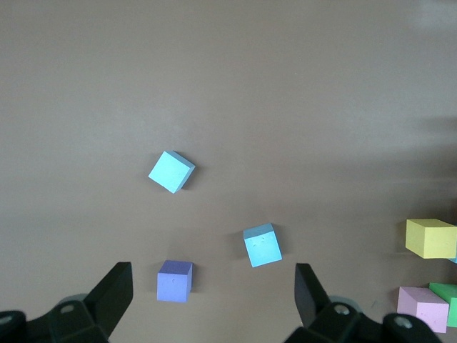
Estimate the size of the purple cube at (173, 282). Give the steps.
Actual size ≈ 8.0 cm
Opposite edges: (173, 300), (175, 261)
Size in pixels = √((175 - 173)² + (300 - 261)²) = 39 px
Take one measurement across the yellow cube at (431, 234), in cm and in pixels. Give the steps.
Actual size ≈ 7.7 cm
Opposite edges: (431, 219), (431, 258)
Size in pixels = 258 - 219 = 39 px
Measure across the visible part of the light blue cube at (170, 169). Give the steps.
Actual size ≈ 6.3 cm
Opposite edges: (158, 161), (185, 180)
Size in pixels = √((185 - 158)² + (180 - 161)²) = 33 px
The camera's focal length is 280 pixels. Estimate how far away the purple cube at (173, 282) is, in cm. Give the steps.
Distance from the camera = focal length · actual size / size in pixels = 280 · 8.0 / 39 = 57.4 cm
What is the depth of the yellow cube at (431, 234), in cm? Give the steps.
Distance from the camera = focal length · actual size / size in pixels = 280 · 7.7 / 39 = 55.3 cm
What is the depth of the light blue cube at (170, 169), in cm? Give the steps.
Distance from the camera = focal length · actual size / size in pixels = 280 · 6.3 / 33 = 53.5 cm
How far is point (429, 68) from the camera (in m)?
0.547
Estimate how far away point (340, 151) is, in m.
0.570
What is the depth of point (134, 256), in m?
0.611
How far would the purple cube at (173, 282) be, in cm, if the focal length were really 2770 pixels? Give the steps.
Distance from the camera = focal length · actual size / size in pixels = 2770 · 8.0 / 39 = 568.2 cm
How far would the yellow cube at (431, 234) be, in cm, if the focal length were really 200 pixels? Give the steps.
Distance from the camera = focal length · actual size / size in pixels = 200 · 7.7 / 39 = 39.5 cm
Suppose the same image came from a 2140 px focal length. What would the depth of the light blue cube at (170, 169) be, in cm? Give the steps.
Distance from the camera = focal length · actual size / size in pixels = 2140 · 6.3 / 33 = 408.5 cm
